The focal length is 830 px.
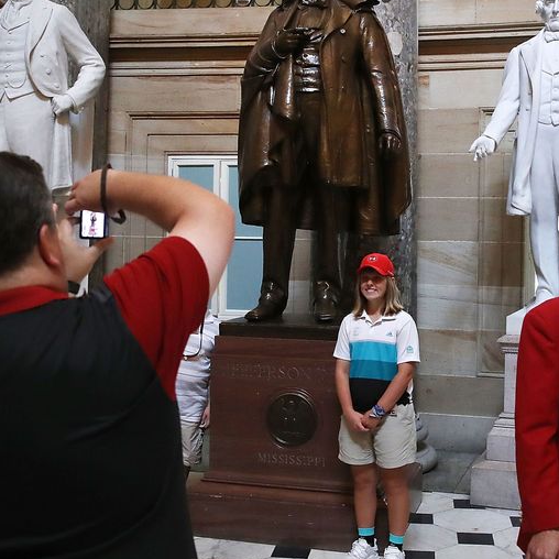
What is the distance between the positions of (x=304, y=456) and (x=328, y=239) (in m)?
1.20

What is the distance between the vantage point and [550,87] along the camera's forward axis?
17.5ft

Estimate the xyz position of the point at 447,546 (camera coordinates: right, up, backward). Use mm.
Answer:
(841, -1336, -4159)

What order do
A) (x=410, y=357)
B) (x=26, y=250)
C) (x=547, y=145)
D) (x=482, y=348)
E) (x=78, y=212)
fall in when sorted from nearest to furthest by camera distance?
(x=26, y=250) < (x=78, y=212) < (x=410, y=357) < (x=547, y=145) < (x=482, y=348)

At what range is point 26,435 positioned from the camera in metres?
1.06

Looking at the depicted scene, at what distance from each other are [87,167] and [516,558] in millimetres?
3868

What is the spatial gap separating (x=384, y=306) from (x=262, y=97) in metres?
1.33

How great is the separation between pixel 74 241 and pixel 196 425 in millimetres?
3222

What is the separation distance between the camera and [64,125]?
564 cm

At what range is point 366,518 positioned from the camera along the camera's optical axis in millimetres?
3916

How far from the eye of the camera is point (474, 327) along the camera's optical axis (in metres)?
7.02

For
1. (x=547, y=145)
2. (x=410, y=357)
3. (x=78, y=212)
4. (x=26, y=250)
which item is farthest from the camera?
(x=547, y=145)

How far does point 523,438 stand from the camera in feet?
7.16

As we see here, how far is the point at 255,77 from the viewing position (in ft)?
14.6

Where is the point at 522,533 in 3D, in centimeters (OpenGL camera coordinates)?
(66, -69, -224)

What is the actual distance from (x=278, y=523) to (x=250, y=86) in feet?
7.50

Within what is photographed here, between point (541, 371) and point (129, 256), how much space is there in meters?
6.11

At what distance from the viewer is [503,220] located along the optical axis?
6980 millimetres

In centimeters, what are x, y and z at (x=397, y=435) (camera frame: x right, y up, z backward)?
(55, -72, -386)

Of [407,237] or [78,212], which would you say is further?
[407,237]

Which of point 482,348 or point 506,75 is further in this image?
point 482,348

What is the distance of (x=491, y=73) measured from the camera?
706 cm

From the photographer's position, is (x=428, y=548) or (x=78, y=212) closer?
(x=78, y=212)
